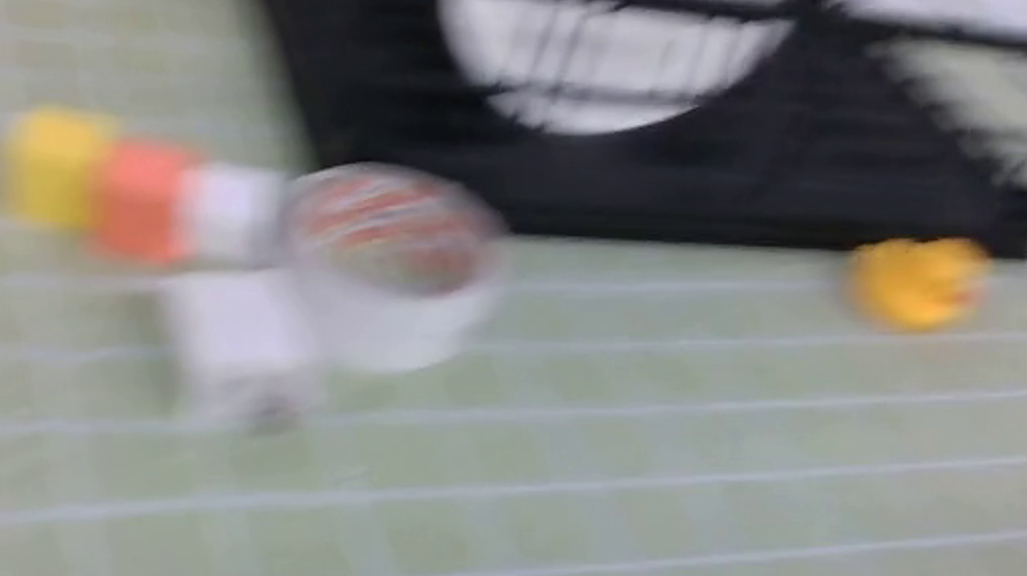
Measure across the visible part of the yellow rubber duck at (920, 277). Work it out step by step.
Actual size ~ 4.2 cm
Edges: (920, 243), (920, 330)
Apparent size = 330 - 243 = 87 px
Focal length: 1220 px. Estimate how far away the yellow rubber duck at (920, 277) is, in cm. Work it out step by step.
Depth = focal length * actual size / apparent size = 1220 * 4.2 / 87 = 58.9 cm
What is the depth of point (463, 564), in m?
0.436
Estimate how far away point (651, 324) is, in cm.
56.6
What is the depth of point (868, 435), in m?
0.542
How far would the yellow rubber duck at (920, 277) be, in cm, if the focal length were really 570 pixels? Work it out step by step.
Depth = focal length * actual size / apparent size = 570 * 4.2 / 87 = 27.5 cm
